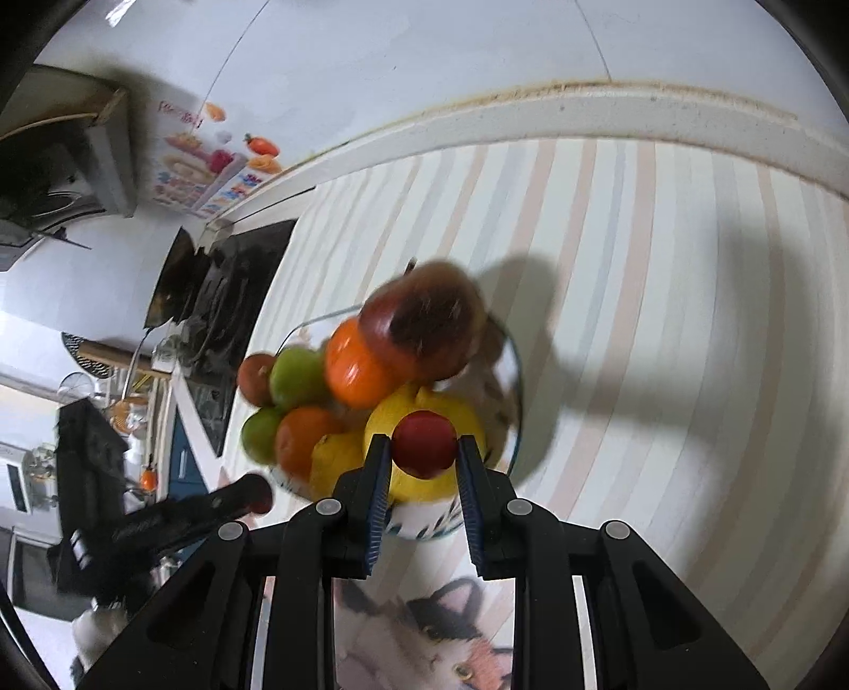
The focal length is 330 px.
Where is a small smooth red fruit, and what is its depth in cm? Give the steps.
Location: (423, 437)
Edges: (409, 474), (439, 414)
Span in the image = √((439 − 409)² + (474 − 414)²) = 67 px
Physical span ≈ 2.6 cm
Depth = focal length × physical span ÷ span in the image = 330 × 2.6 ÷ 67 = 12.8 cm
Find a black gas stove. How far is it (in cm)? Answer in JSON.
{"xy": [225, 305], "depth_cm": 46.0}
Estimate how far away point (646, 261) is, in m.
0.154
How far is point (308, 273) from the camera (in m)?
0.380
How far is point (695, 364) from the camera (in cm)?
12.8
